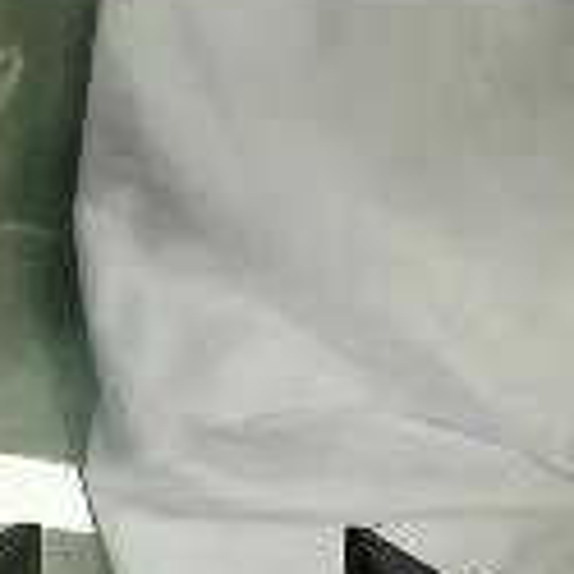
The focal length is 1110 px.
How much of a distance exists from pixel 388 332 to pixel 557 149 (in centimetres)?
5.6

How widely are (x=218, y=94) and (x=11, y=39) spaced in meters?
0.039

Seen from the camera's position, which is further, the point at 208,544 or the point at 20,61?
the point at 208,544

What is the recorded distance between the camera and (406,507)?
0.300 m

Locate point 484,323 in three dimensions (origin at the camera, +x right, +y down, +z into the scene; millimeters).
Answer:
(48, 9, 274)

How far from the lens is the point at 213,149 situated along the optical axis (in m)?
0.201

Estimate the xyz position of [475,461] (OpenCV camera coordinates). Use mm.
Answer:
(52, 48, 308)

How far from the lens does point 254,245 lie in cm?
21.8

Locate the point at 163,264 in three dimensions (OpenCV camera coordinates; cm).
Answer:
(-2.4, -0.4, 21.1)

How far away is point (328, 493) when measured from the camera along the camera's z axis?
275 millimetres

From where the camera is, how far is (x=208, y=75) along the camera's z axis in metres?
0.195

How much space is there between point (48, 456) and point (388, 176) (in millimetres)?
90

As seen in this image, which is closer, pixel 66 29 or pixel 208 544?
pixel 66 29

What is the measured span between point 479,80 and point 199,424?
91mm

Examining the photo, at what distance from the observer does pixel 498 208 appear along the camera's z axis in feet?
0.839

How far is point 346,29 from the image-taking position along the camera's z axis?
208 millimetres

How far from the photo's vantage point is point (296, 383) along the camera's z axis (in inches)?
9.69

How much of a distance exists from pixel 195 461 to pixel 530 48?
0.368 ft

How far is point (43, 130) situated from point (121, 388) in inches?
2.17

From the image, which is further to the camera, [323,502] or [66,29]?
[323,502]

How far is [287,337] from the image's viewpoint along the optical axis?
0.238m
